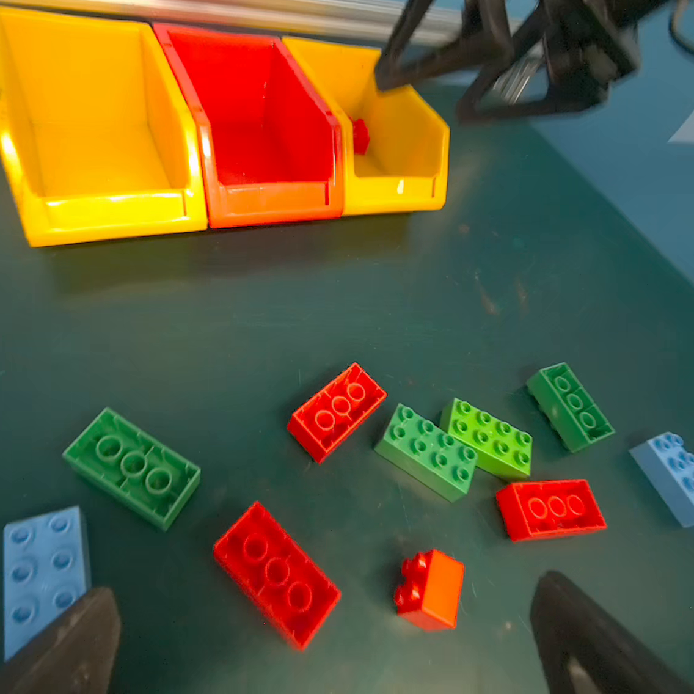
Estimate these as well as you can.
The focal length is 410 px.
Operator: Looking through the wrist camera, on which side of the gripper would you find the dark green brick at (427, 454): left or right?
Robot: Right
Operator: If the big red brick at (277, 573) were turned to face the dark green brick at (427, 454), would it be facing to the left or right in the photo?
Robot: Right
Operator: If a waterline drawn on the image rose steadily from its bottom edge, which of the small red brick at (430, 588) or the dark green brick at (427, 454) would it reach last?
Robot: The dark green brick
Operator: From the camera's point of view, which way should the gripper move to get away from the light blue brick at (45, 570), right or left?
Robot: Right
